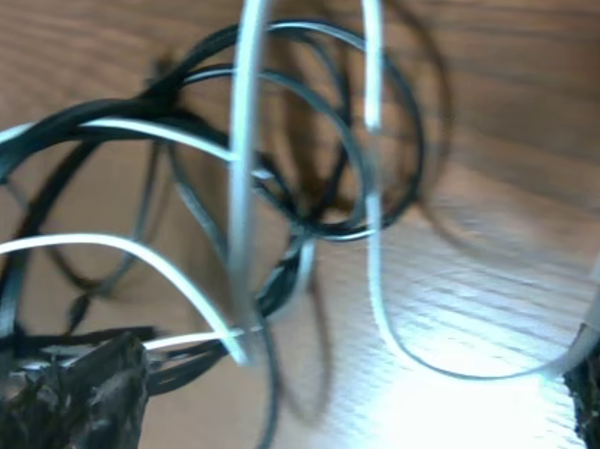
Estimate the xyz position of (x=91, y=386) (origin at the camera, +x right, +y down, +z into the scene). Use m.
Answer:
(-0.037, 0.029, 0.088)

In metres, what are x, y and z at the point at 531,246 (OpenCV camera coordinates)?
(0.076, 0.007, 0.147)

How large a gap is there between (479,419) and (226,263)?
131 millimetres

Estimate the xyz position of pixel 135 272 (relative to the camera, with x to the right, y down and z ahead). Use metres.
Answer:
(-0.092, 0.027, 0.276)

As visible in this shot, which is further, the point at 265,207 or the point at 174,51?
the point at 174,51

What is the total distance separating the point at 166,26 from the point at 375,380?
8.02 inches

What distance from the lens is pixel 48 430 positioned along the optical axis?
3.02 inches

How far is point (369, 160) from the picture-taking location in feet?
0.59

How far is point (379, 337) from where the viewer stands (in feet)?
0.60

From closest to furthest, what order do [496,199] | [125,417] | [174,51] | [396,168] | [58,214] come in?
[125,417]
[496,199]
[396,168]
[174,51]
[58,214]

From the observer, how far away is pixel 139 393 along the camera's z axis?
0.10 meters

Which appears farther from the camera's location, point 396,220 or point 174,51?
point 174,51

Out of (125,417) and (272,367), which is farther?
(272,367)

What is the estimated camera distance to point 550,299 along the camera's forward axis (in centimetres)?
14.5

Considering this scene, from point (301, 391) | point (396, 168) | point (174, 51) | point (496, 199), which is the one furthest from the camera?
point (174, 51)

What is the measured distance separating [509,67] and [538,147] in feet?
0.10

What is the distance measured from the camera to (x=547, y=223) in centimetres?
14.4

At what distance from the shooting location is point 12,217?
363 millimetres

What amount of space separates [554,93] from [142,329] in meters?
0.24

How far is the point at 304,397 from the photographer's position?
208mm

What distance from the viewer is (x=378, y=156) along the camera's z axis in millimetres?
179

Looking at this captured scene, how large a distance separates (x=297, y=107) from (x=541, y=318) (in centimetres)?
12.6

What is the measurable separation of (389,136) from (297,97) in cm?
4.8
